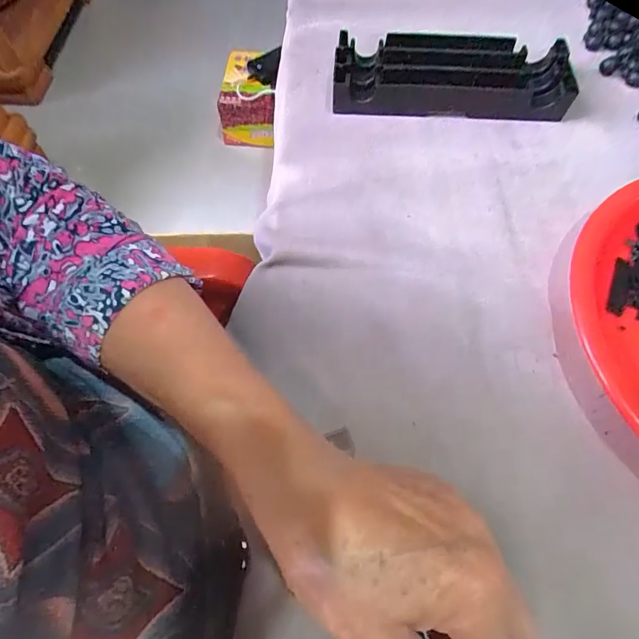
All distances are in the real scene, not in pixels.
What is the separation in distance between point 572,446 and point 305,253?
0.20m

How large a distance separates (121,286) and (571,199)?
0.32 metres

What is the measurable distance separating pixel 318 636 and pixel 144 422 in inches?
6.33

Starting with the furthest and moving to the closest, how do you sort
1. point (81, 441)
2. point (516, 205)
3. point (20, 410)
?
point (516, 205) > point (81, 441) > point (20, 410)

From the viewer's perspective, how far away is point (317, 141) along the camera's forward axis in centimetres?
36.4

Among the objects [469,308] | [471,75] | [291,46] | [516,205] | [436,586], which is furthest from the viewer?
[291,46]

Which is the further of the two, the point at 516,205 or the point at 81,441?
the point at 516,205

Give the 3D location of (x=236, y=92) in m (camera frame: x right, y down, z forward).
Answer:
(-0.200, -0.547, 1.040)

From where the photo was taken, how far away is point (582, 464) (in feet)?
0.80

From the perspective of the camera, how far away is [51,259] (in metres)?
0.22

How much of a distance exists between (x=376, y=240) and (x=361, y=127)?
0.422 feet

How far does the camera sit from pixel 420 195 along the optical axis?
0.33m

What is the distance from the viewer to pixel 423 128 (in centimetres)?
37.2

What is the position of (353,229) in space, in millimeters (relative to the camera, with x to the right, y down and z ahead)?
(25, -65, 311)

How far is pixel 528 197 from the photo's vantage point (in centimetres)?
33.2

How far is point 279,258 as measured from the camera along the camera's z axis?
30.4 centimetres

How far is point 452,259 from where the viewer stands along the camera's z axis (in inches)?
11.89

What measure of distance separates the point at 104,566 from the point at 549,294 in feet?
0.99

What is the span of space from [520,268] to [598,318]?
58mm

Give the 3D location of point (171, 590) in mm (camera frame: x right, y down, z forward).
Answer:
(-79, 145, 230)

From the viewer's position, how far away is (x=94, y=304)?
20.9 cm

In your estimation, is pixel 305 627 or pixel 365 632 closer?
pixel 365 632

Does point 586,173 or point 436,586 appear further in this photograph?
point 586,173
